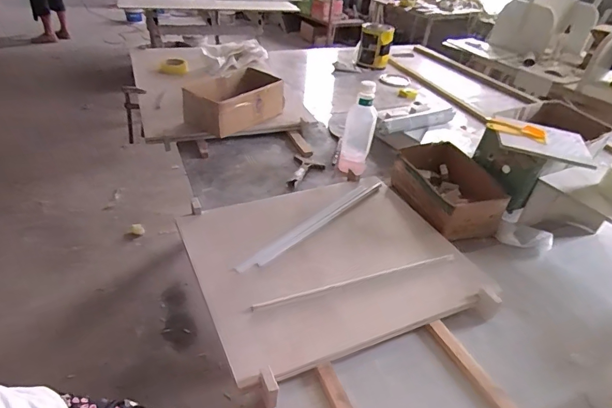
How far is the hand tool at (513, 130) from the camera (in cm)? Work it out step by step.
Edges: (486, 122), (546, 136)
Real size across the line of sight ≈ 13.4 cm
Apparent size = √((546 - 486)² + (136 - 122)²) = 62 px
Focal length ≈ 400 px
Distance from the camera = focal length · real size / apparent size = 400 · 13.4 / 62 = 86.5 cm
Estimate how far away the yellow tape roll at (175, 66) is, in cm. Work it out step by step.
Edges: (159, 67), (188, 68)
Real size across the line of sight ≈ 11.2 cm
Apparent size = √((188 - 159)² + (68 - 67)²) = 29 px
Distance from the camera = focal length · real size / apparent size = 400 · 11.2 / 29 = 154.5 cm
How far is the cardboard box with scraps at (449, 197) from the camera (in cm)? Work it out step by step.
Edges: (401, 150), (495, 233)
Real size across the line of sight ≈ 30.9 cm
Apparent size = √((495 - 401)² + (233 - 150)²) = 125 px
Distance from the camera = focal length · real size / apparent size = 400 · 30.9 / 125 = 98.9 cm
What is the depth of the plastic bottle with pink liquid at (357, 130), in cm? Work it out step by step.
Edges: (371, 81), (347, 174)
Real size across the line of sight ≈ 26.1 cm
Apparent size = √((371 - 347)² + (174 - 81)²) = 96 px
Distance from the camera = focal length · real size / apparent size = 400 · 26.1 / 96 = 108.8 cm
